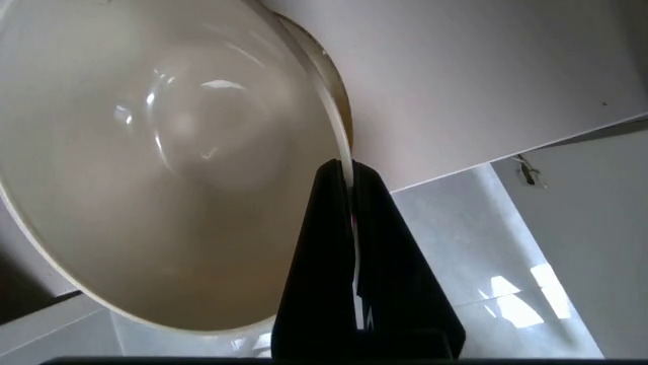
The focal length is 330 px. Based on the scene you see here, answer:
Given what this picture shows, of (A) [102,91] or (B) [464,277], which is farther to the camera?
(B) [464,277]

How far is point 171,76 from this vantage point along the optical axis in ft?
0.57

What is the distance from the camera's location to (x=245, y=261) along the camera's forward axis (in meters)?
0.18

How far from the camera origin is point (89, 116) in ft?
0.54

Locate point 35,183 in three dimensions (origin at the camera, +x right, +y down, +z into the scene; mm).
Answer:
(-132, 1, 151)

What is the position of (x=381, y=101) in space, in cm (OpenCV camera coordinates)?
(3.4, -4.6, 19.2)

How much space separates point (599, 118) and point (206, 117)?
0.20 m

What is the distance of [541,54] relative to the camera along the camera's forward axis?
0.564 ft

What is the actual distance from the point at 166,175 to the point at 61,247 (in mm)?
60

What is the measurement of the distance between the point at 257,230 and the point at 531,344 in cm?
57.6

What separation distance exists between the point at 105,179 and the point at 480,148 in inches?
7.92

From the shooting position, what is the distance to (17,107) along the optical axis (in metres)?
0.14

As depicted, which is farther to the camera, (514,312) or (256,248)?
(514,312)

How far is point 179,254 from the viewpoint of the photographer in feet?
0.59

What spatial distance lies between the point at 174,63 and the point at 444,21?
0.15m

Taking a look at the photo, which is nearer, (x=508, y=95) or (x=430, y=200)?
(x=508, y=95)

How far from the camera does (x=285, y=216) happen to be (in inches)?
7.03

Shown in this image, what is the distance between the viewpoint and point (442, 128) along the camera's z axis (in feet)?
0.60

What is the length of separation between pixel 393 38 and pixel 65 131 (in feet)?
0.59

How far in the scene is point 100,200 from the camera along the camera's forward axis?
172 mm

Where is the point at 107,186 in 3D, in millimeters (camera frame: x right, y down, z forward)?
(-114, 2, 174)
